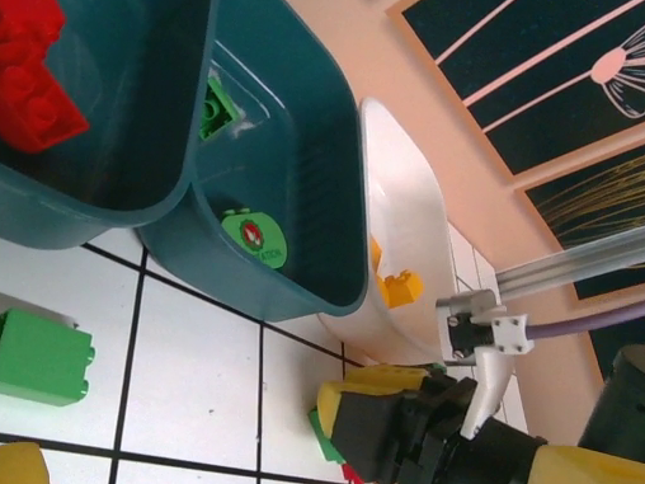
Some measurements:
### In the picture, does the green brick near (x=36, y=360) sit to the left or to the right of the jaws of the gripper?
Left

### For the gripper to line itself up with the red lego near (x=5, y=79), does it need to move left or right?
Left

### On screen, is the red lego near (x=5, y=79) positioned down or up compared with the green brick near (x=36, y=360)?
Up

